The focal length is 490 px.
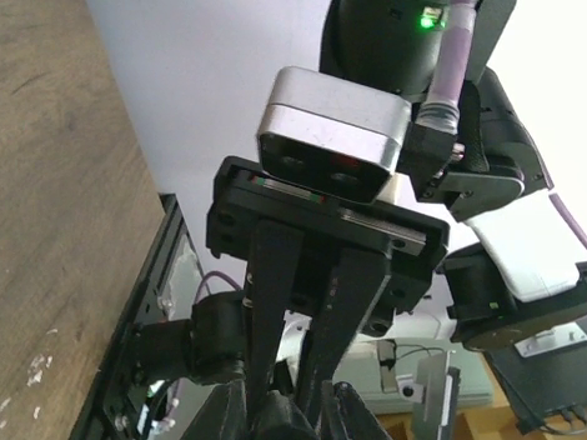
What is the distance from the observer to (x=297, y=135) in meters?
0.147

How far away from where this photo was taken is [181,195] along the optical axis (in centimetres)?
78.7

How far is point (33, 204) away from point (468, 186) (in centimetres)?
34.8

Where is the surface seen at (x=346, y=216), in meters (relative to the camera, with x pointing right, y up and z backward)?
(0.022, 0.001, -0.203)

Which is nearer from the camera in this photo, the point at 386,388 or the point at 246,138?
the point at 246,138

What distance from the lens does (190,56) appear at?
2.223ft

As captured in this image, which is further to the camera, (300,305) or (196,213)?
(196,213)

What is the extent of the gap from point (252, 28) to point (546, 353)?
700 millimetres

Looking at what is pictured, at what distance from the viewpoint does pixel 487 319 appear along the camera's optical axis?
458 mm

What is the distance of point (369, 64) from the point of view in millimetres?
227

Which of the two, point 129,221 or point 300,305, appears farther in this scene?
point 129,221

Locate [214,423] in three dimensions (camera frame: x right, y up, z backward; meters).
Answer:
(-0.012, -0.031, -0.073)

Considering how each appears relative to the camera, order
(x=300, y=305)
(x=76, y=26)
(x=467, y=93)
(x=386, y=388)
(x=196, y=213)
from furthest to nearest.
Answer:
(x=386, y=388)
(x=196, y=213)
(x=76, y=26)
(x=467, y=93)
(x=300, y=305)

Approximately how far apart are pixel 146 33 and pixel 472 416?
3.866 metres

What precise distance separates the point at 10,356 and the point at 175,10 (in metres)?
0.484

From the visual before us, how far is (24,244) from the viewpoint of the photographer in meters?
0.388

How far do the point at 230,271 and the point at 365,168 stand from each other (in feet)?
2.448

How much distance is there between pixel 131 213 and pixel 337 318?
1.586 ft

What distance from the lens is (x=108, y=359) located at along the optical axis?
0.479 metres

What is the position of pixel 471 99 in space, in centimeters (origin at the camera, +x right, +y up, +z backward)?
(9.5, 6.4, -26.5)

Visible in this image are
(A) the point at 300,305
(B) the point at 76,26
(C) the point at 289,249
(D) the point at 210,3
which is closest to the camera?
(C) the point at 289,249

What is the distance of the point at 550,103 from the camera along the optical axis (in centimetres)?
72.3

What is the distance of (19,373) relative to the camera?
352mm
